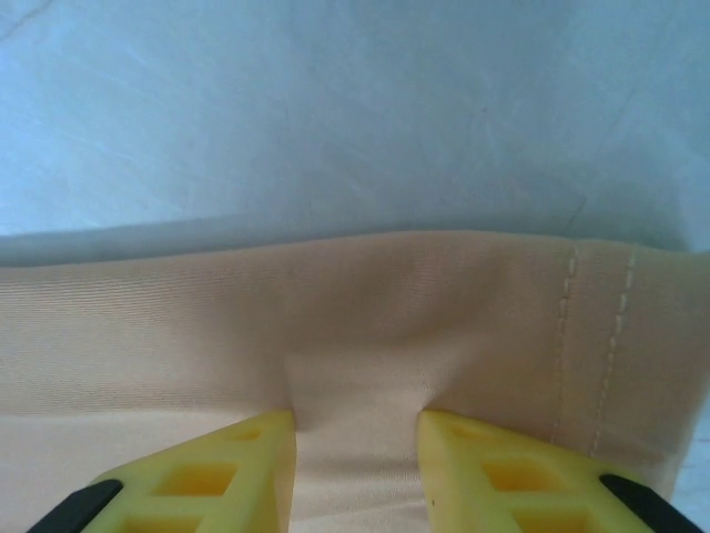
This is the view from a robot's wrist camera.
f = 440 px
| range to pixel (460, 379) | 8 centimetres |
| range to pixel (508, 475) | 7 centimetres |
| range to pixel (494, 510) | 6 centimetres |
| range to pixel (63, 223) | 8 centimetres |
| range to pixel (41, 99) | 7 centimetres |
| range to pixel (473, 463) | 7 centimetres |
